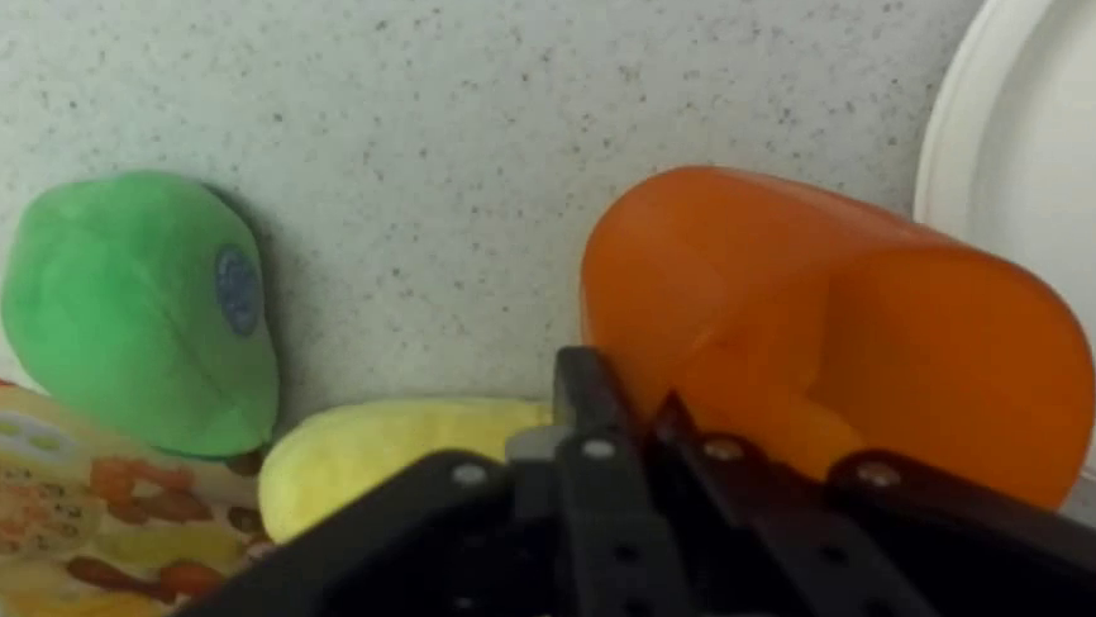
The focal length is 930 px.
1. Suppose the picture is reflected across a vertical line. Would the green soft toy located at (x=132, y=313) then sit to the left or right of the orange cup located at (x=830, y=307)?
right
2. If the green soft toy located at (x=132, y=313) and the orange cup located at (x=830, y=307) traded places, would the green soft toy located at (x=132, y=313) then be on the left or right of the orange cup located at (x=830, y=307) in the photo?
right
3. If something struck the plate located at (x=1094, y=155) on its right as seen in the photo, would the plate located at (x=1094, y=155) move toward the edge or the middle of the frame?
the middle
